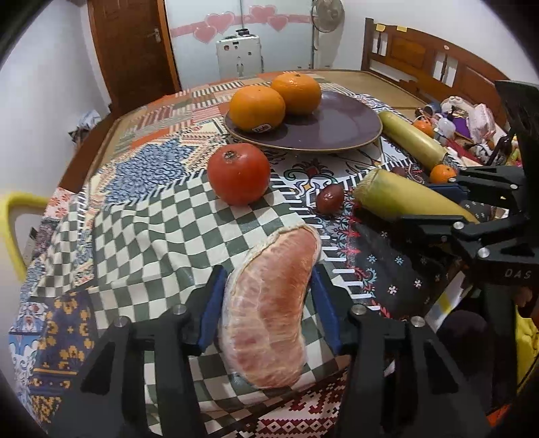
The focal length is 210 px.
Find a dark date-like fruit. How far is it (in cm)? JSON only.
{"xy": [330, 199], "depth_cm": 14.6}
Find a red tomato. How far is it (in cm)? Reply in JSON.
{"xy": [238, 169], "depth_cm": 13.8}
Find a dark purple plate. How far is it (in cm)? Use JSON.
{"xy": [343, 123], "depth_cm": 23.3}
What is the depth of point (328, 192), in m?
0.148
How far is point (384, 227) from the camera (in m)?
0.143
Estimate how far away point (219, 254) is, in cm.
14.1
